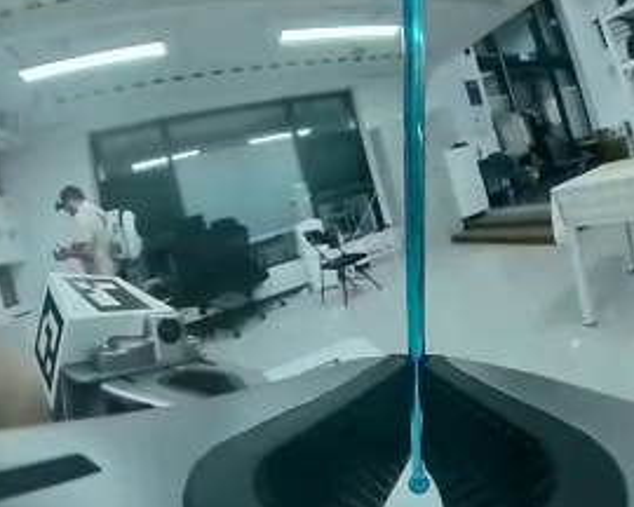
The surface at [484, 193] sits 4.82 metres from the camera.
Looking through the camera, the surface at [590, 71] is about 4.63 metres away.
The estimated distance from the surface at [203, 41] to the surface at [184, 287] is 2.57 metres.
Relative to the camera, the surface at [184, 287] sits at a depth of 4.06 metres.
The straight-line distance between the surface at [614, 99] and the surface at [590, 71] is 0.80 metres.
